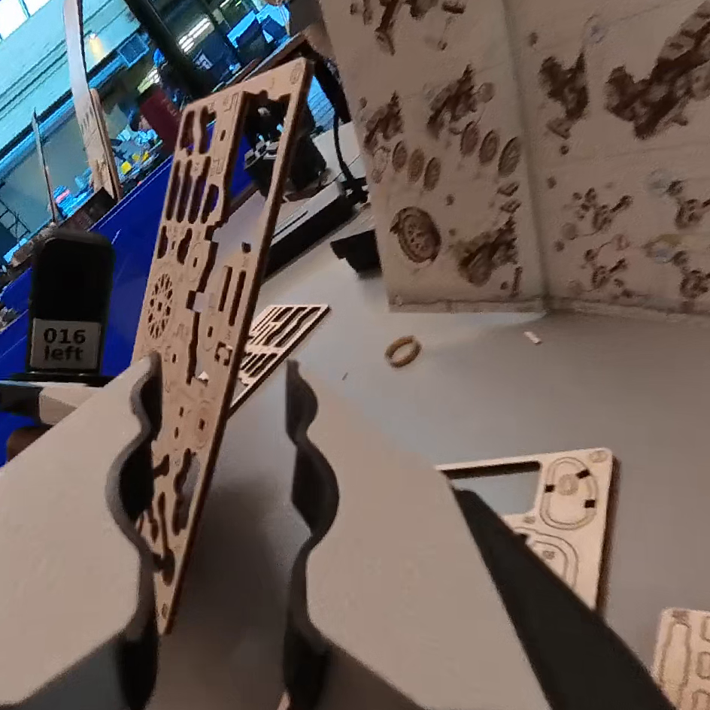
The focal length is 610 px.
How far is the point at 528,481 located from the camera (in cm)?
21.8

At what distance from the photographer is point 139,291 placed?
0.629 m

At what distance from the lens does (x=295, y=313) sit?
45.4 cm

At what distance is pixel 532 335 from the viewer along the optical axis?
0.918 feet

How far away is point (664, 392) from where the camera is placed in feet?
0.721

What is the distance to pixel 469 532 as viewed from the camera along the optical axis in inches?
3.47

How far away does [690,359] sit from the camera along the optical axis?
8.89 inches

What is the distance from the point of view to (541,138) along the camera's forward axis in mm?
259
